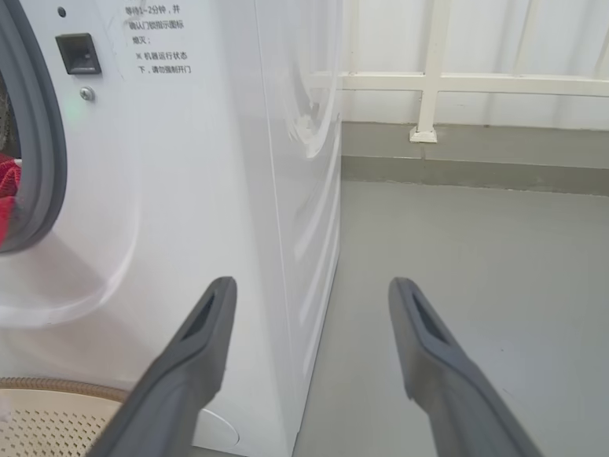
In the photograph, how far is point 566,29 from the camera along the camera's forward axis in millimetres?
781

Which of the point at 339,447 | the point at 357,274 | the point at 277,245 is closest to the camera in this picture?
the point at 277,245

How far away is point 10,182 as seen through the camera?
369mm

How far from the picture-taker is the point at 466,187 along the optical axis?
0.877 metres

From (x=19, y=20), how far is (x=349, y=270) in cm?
55.9

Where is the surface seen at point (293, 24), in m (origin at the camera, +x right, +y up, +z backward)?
(-0.008, 0.143, -0.268)

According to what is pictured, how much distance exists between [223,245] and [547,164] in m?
0.821

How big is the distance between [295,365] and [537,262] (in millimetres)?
510

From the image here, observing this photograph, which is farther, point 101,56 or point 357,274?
point 357,274

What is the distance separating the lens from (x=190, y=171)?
215mm

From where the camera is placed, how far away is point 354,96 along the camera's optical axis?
92.8 cm

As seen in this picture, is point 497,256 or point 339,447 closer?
point 339,447

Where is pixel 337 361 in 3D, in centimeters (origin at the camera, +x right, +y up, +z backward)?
(4.5, -18.3, -53.2)

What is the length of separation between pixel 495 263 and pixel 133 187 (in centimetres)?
62.7

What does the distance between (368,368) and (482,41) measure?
719 millimetres

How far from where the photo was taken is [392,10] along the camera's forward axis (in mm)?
791

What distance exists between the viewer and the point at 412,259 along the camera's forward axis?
2.271ft

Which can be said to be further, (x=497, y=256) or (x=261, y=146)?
(x=497, y=256)

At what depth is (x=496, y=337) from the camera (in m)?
0.554

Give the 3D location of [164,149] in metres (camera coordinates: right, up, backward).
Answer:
(-0.077, 0.044, -0.210)

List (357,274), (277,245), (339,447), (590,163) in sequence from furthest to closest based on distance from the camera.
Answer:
(590,163) > (357,274) > (339,447) > (277,245)

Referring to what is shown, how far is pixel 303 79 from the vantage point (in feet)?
1.011

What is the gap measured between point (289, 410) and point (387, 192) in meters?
0.595
